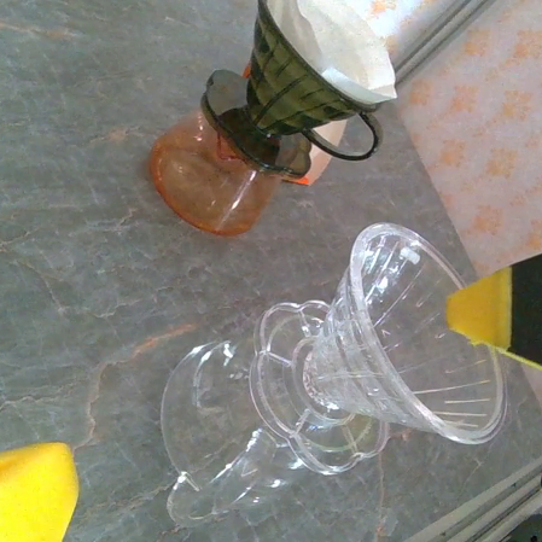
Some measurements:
Q: Which direction, right or left, takes the gripper farther from the dark dripper @ (283, 86)?
a. right
b. left
A: a. right
Q: right or left: the orange carafe @ (205, 176) position relative to gripper in the photo?
a. left
b. right
A: a. left
Q: In the camera image, is the orange carafe @ (205, 176) up or down from the dark dripper @ (283, 86)?
a. up
b. down
A: b. down
